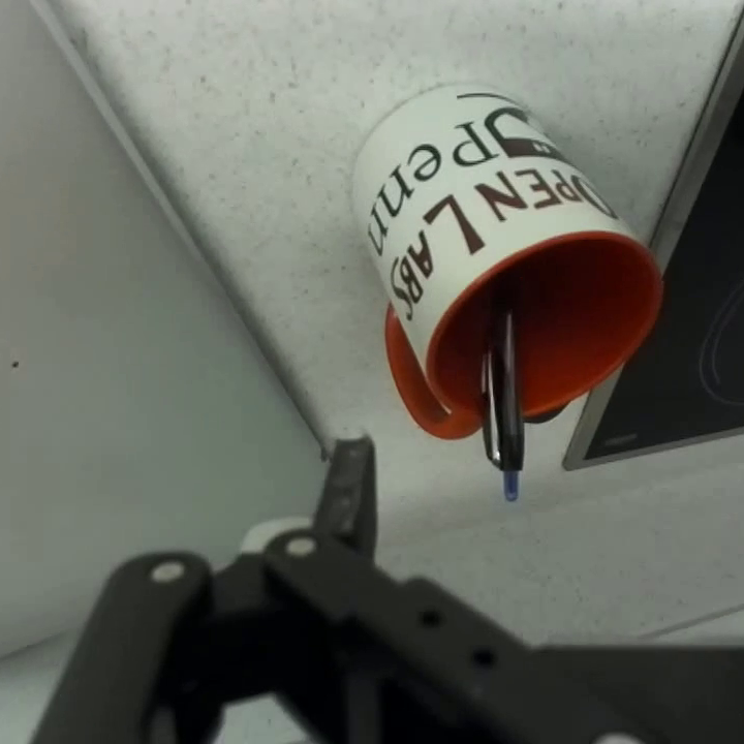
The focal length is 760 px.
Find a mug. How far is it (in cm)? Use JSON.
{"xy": [474, 196], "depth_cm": 23.8}
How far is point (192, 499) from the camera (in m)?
0.381
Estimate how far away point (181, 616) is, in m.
0.099
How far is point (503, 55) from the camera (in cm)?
28.2
